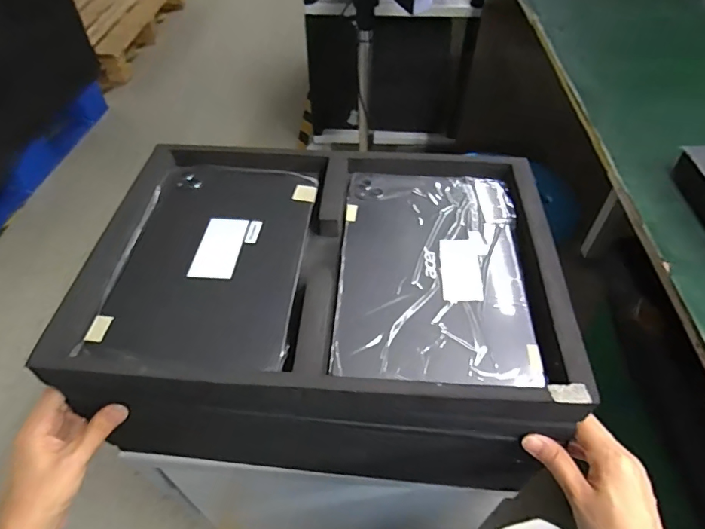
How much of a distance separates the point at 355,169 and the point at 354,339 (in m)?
0.221

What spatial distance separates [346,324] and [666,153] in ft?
1.598

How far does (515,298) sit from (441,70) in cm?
118.2

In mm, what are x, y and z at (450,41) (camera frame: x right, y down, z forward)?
(288, -652, 1365)

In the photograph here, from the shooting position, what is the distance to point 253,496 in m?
0.969

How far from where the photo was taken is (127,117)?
2.014 m

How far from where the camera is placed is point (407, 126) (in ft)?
4.909

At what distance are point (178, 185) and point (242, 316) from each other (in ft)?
0.661

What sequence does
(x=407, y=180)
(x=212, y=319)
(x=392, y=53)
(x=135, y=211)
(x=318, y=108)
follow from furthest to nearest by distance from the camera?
(x=318, y=108)
(x=392, y=53)
(x=407, y=180)
(x=135, y=211)
(x=212, y=319)

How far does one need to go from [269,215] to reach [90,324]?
19.5cm

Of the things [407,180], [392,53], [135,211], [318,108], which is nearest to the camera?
[135,211]

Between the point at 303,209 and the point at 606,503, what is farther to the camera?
the point at 303,209

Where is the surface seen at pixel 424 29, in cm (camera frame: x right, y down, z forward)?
(20.2, -65.8, 130.6)

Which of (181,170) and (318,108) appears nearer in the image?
(181,170)

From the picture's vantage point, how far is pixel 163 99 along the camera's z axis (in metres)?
2.122

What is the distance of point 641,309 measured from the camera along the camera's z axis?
2.084ft

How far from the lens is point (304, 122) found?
1797 millimetres

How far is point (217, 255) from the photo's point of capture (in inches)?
17.80

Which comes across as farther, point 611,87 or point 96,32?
point 96,32

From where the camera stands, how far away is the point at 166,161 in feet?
1.756

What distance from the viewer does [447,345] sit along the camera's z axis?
38.7 cm

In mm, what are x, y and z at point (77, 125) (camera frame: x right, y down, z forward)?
(-1066, -540, 1810)

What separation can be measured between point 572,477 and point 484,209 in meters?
0.263
